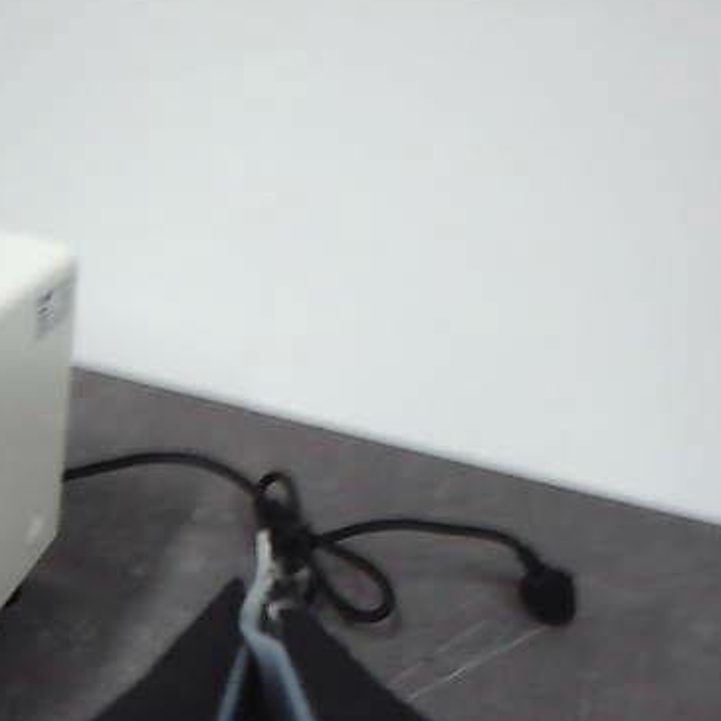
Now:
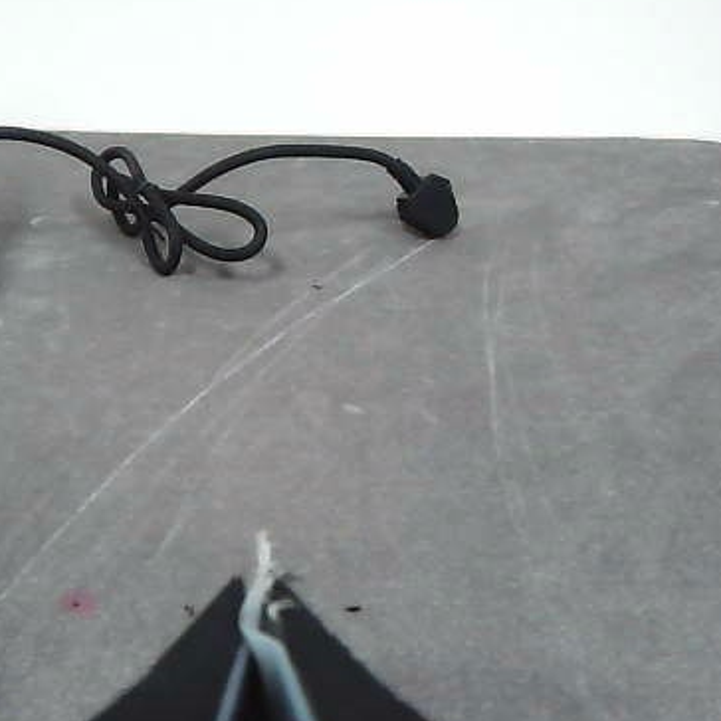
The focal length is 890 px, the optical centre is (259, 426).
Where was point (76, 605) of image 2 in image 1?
out of view
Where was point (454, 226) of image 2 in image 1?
[569, 619]
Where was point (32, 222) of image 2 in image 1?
[194, 517]
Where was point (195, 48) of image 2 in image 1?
[370, 368]
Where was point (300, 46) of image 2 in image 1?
[463, 387]
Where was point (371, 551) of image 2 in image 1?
out of view
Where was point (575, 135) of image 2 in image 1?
[709, 518]
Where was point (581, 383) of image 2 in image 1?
out of view
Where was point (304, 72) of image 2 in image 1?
[462, 408]
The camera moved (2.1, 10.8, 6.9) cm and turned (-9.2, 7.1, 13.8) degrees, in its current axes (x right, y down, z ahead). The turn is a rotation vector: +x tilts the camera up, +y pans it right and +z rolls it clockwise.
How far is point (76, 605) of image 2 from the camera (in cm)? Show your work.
Match in image 1: out of view, so can't triangulate
Depth by eye ~ 28.2 cm
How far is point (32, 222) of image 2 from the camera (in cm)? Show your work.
Match in image 1: (194, 517)
Lens distortion: small
Without the rotation = (194, 517) rotated by (9.2, -7.1, -13.8) degrees = (90, 402)
Parallax in y = 402 - 222 = 180 px
Pixels from centre = 402 - 426 = -24 px
Depth = (focal length * move down - pixels from centre * move ahead) / parallax = (890 * 10.8 - (-24) * 6.9) / 180 = (9612 - (-165.6)) / 180 = 9777.6 / 180 = 54.3 cm
